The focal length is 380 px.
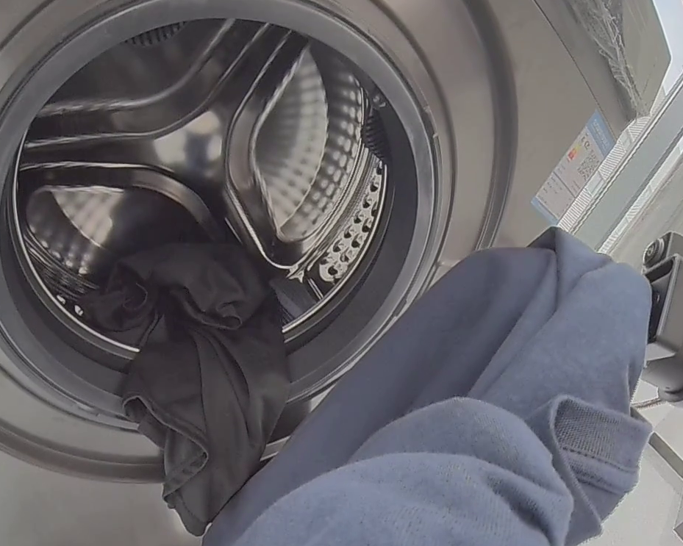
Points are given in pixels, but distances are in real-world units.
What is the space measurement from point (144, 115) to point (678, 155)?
2.315 m

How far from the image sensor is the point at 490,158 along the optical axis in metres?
0.295

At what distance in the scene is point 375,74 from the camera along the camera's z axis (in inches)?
8.82

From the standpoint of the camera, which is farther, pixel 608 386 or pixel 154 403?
pixel 154 403

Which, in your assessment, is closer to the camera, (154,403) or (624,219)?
(154,403)

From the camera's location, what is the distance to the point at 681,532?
0.942m

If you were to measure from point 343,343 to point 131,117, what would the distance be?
0.353 meters

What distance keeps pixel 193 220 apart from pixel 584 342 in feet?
1.621

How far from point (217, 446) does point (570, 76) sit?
41.3 centimetres

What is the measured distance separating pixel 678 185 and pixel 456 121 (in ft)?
6.996

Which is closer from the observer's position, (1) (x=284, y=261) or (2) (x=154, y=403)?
(2) (x=154, y=403)

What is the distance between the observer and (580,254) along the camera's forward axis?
0.171 m

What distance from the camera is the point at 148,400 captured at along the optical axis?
0.265 meters

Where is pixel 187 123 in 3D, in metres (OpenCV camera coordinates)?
(-0.182, -0.177, 0.445)

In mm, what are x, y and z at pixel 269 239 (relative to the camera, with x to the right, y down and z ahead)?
(-108, -51, 590)

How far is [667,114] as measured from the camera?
1494 millimetres

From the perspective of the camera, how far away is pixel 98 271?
0.494 metres

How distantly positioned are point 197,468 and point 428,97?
323 millimetres

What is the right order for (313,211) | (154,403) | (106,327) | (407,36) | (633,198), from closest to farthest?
(407,36)
(154,403)
(106,327)
(313,211)
(633,198)

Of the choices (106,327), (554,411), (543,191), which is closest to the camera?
(554,411)

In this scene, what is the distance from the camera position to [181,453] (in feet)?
0.898

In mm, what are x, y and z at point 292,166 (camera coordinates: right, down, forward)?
(-71, -153, 561)

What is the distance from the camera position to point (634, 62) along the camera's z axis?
10.57 inches
